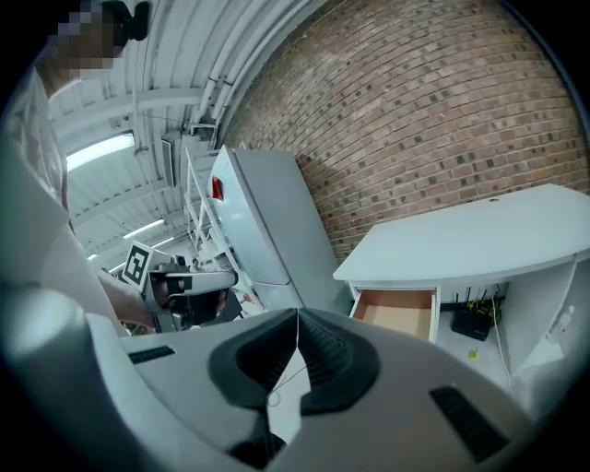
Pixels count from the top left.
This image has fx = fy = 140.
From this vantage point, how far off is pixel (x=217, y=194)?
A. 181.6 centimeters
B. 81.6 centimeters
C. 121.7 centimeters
B. 81.6 centimeters
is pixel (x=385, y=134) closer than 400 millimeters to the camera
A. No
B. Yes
A. No
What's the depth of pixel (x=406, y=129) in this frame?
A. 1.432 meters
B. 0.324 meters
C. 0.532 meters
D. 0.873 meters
C. 0.532 meters
